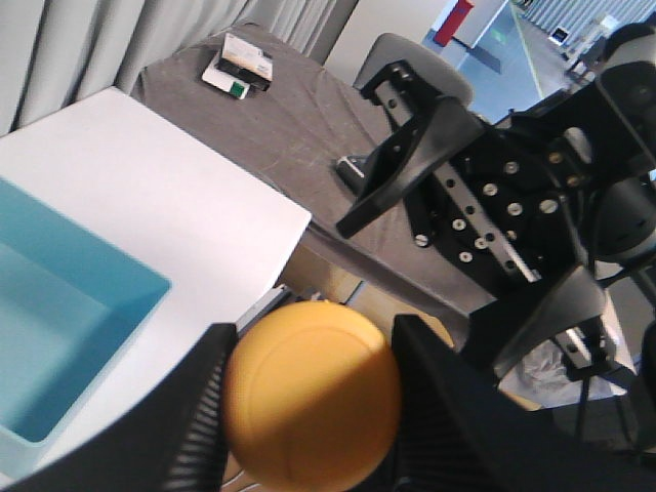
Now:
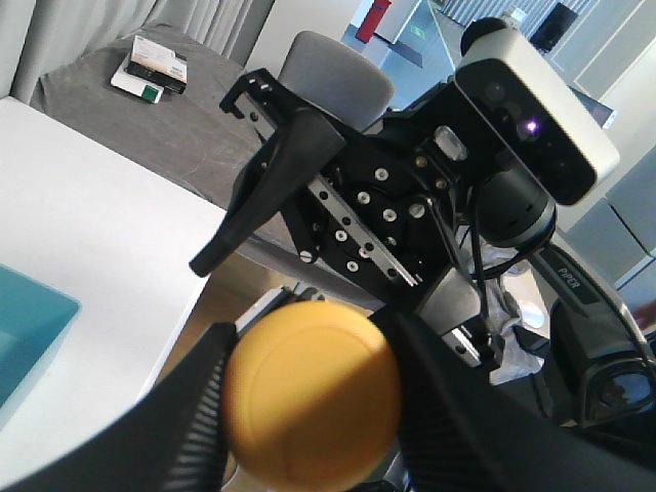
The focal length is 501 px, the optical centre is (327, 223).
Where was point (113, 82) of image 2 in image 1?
[204, 77]
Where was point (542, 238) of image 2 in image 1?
[650, 256]
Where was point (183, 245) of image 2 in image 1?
[259, 236]
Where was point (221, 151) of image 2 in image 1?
[299, 148]
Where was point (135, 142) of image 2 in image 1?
[221, 136]
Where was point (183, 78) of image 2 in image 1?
[269, 76]
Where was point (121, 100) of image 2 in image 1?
[210, 95]
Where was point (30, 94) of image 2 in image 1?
[131, 86]
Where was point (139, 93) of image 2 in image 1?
[227, 89]
